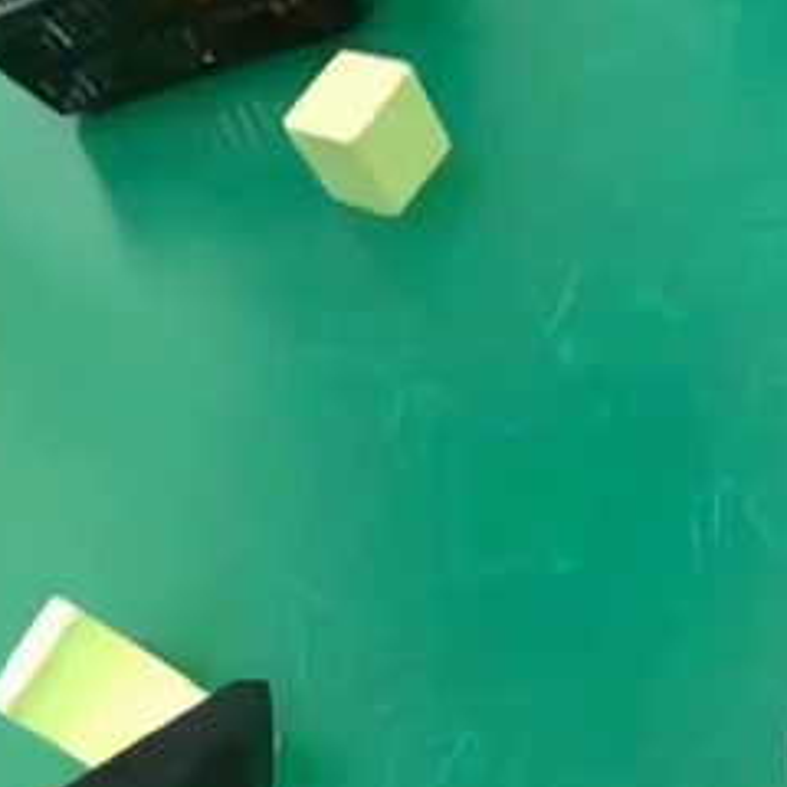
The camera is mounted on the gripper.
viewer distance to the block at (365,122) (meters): 0.28
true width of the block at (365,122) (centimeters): 4
